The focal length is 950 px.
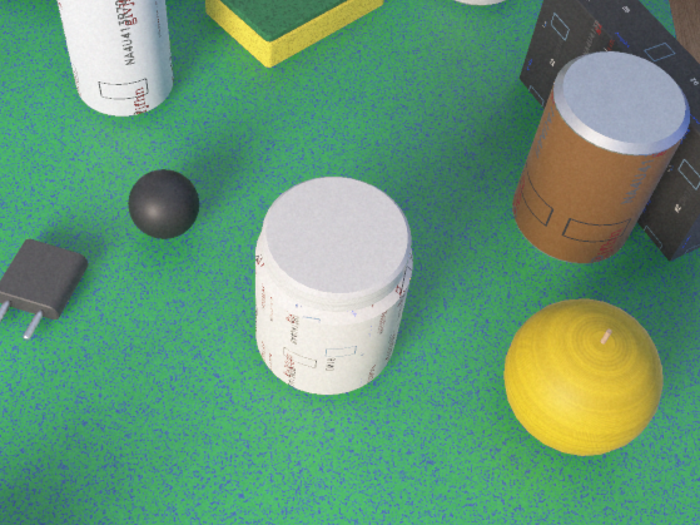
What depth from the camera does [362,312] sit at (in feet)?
1.463

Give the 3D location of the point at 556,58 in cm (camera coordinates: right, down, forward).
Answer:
(13.2, -13.1, 60.6)

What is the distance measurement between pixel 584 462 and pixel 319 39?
0.335 metres

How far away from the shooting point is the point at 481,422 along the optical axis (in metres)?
0.510

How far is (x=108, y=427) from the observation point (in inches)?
19.43

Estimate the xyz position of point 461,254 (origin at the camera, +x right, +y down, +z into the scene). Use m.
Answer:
(0.067, -0.005, 0.569)

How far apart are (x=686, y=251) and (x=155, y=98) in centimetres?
34.2

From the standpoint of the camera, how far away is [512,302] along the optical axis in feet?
1.816

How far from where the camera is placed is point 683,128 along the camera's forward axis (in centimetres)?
49.2

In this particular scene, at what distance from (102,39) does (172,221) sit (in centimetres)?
11.4

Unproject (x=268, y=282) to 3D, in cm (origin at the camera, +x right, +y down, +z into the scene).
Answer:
(-3.8, 0.9, 45.2)

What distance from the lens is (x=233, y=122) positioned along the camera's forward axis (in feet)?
2.010

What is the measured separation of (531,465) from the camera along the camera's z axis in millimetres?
499

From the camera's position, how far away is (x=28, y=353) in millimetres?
513

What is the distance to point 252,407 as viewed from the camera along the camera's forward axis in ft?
1.658
